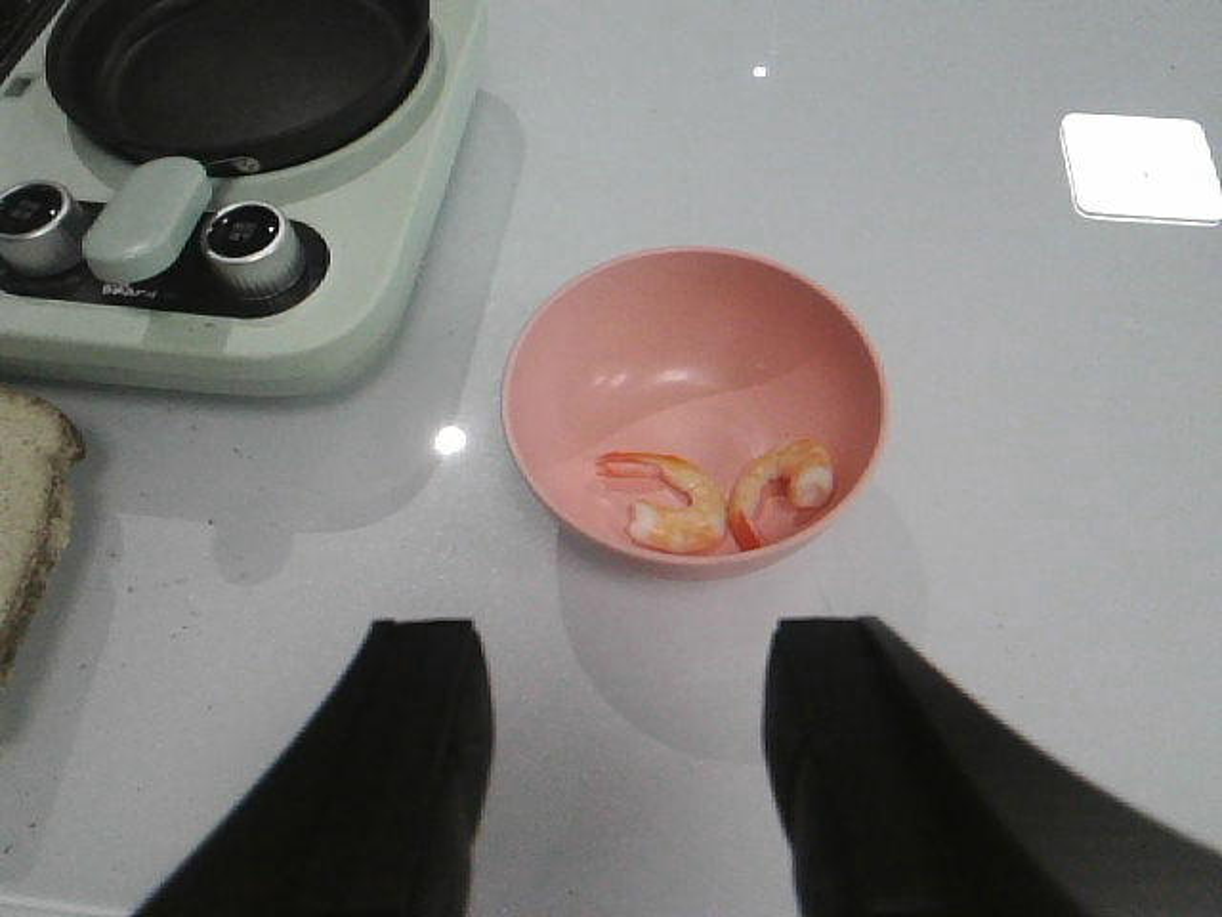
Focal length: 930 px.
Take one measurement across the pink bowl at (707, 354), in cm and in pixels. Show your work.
True span ≈ 13.0 cm
Opposite edges: (527, 324), (857, 489)
Span in pixels = √((857 - 527)² + (489 - 324)²) = 369 px
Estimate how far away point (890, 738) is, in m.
0.089
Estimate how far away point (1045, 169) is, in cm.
45.7
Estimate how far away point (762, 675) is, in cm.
32.3
